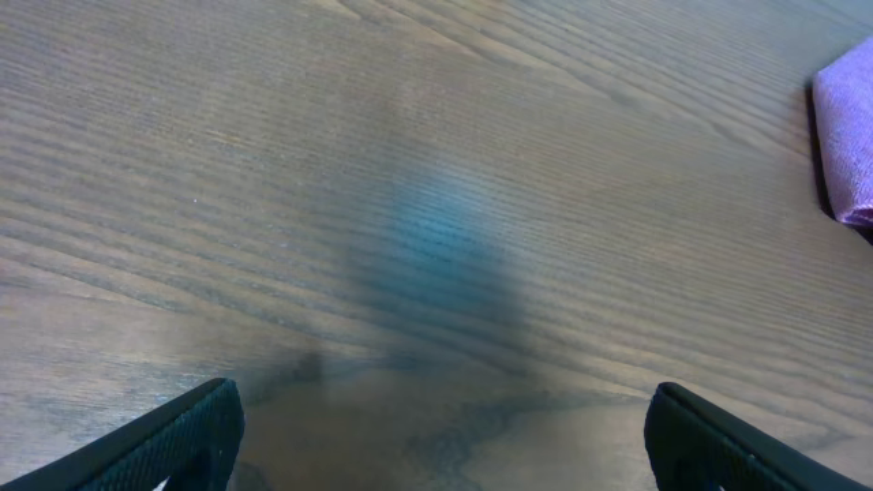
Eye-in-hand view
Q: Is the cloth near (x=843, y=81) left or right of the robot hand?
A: Right
